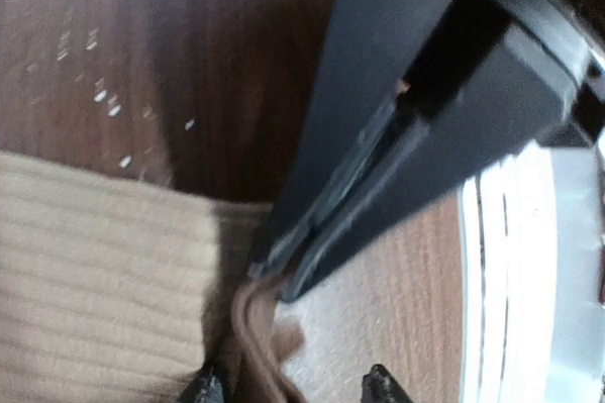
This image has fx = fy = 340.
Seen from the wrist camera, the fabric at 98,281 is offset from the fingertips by 5.3 cm to the left.
